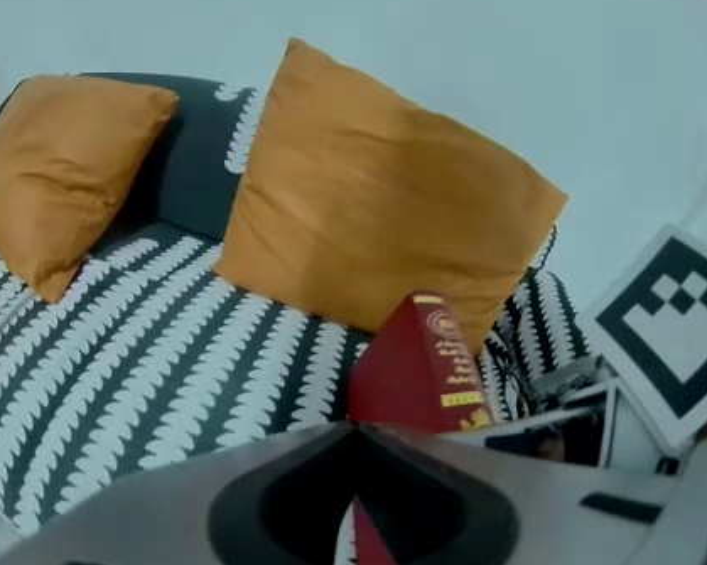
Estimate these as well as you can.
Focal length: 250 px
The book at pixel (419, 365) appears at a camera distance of 18.0 cm.
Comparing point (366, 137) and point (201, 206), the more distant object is point (201, 206).
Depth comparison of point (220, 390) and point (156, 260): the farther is point (156, 260).
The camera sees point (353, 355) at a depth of 36.0 cm.
